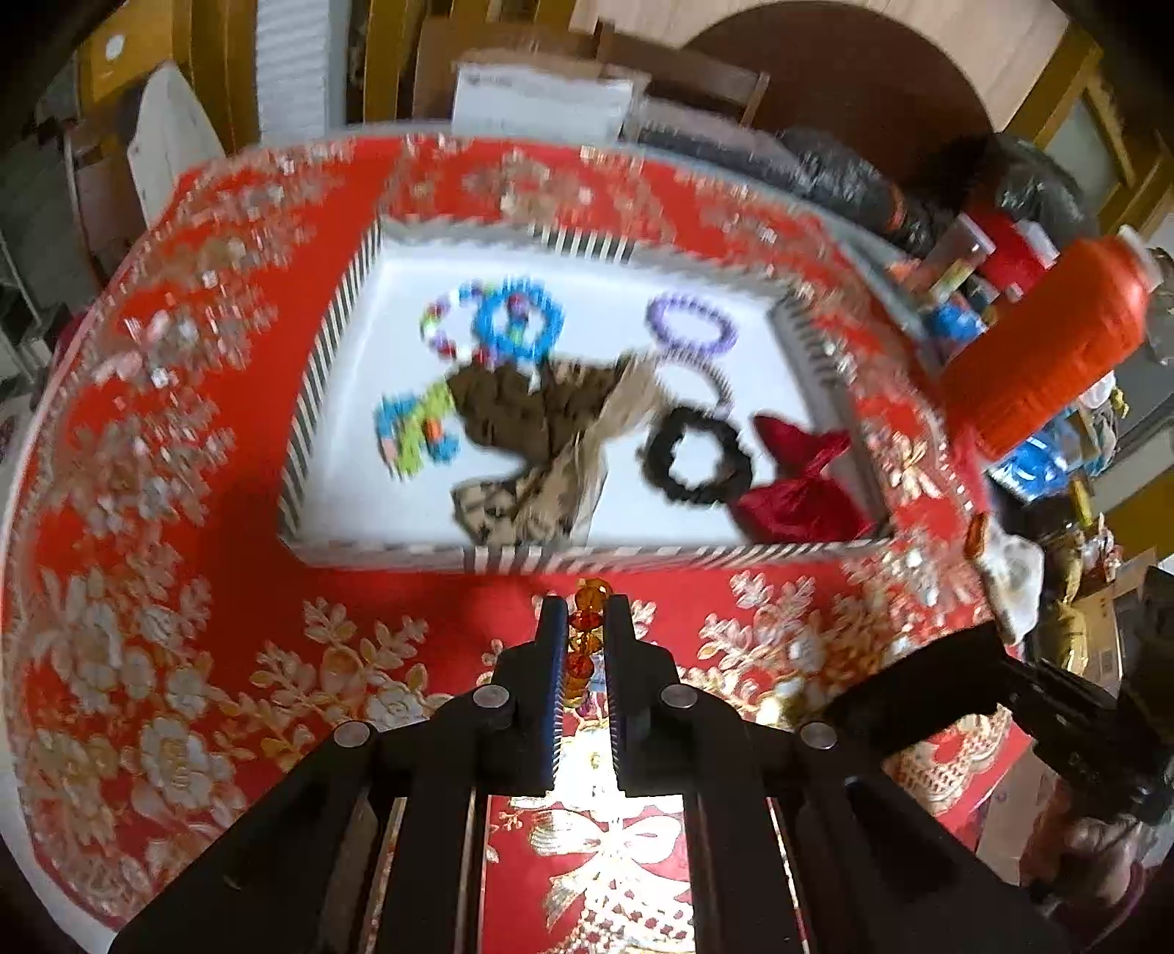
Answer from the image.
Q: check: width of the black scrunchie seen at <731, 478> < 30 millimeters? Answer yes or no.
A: No
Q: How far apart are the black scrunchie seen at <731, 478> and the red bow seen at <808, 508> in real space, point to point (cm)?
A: 5.2 centimeters
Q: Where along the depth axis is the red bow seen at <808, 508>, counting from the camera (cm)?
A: 24.1 centimeters
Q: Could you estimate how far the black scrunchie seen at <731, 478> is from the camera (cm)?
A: 24.3 centimeters
